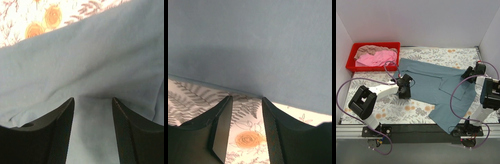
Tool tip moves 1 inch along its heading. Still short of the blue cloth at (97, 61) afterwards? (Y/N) Y.
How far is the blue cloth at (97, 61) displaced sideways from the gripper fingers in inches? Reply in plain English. Centering the tool tip on the blue cloth at (97, 61) calls for a sideways translation of 0.2 inches to the right.
